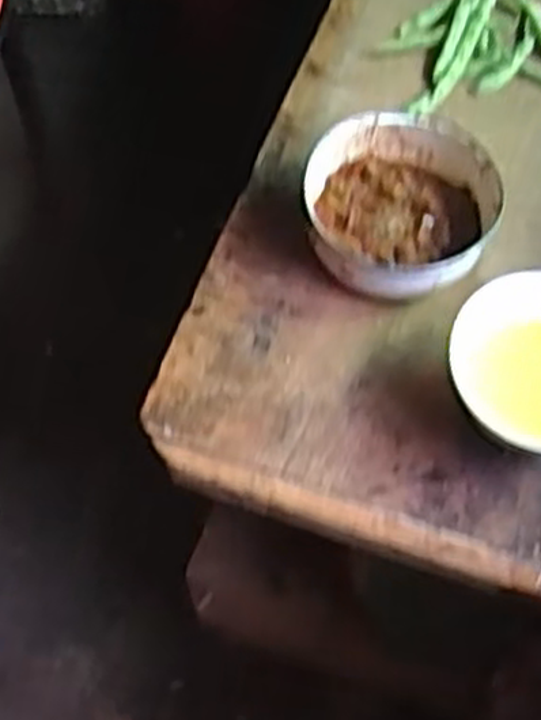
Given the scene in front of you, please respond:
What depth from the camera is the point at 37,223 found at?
1.472m

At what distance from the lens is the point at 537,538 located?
2.179 feet

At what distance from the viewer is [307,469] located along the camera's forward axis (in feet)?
2.248

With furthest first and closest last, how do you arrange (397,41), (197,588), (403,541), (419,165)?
1. (197,588)
2. (397,41)
3. (419,165)
4. (403,541)

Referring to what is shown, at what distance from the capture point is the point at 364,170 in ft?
2.565

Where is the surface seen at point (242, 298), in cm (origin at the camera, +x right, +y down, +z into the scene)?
(-2.1, -4.5, 74.8)

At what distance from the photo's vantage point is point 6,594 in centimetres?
118.3

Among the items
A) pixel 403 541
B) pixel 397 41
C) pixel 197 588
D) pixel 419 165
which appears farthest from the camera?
pixel 197 588

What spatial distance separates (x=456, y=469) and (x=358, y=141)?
0.261m

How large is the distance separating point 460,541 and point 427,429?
83 millimetres

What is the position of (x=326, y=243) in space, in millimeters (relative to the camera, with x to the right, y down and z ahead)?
(39, -79, 708)

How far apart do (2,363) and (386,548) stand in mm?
827

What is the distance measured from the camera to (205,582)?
39.22 inches

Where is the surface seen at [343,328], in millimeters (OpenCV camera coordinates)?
(53, -22, 741)

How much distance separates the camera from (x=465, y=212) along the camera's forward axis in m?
0.757

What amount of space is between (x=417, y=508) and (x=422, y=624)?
0.276 m

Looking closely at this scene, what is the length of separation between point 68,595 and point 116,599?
0.059 metres

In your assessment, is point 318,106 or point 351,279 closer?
point 351,279

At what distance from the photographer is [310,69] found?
2.901ft

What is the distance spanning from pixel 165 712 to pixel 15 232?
0.732 metres

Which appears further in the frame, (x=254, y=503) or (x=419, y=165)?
(x=419, y=165)

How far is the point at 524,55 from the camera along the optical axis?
876 mm
